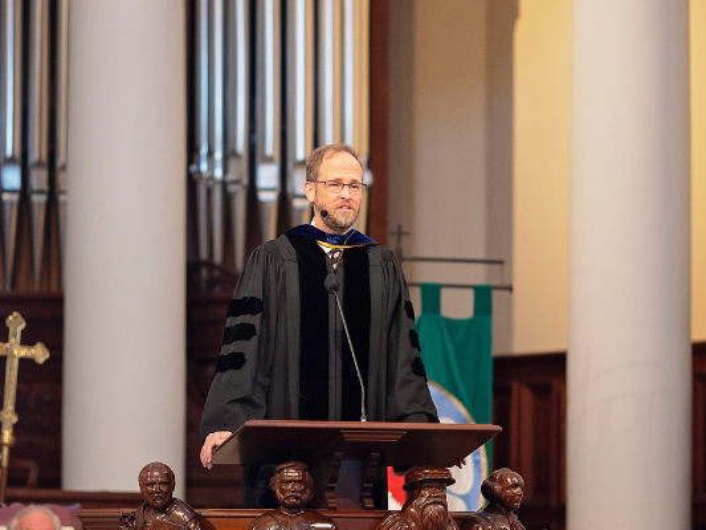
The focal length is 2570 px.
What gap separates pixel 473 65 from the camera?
61.5ft

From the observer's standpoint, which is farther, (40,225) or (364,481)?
(40,225)

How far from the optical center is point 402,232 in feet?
59.3

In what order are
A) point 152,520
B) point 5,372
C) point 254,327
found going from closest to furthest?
point 152,520 < point 254,327 < point 5,372

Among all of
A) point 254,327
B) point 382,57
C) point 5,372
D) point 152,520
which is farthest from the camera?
point 382,57

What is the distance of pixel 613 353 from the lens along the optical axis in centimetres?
1285

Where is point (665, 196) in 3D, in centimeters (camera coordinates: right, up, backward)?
(159, 35, -1308)

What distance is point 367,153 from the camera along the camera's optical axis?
16.6m

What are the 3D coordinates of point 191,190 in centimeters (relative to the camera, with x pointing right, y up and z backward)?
(-102, 47, -1627)

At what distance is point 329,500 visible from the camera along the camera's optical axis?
705 cm

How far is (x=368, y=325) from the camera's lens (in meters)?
8.06

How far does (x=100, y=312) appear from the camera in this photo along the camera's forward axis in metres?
13.9

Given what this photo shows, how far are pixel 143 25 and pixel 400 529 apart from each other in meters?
8.37

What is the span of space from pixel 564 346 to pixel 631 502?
4.56 meters

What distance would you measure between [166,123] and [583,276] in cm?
262

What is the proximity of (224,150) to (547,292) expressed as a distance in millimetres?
2546

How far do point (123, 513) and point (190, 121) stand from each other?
9720mm

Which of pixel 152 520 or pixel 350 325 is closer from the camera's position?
pixel 152 520

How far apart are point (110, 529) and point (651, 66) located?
6.13m

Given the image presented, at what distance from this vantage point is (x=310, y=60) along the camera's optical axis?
656 inches

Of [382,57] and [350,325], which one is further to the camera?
[382,57]

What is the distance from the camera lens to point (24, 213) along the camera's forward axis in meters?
16.1

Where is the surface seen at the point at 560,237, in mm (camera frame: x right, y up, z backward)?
(1414, 185, -17483)
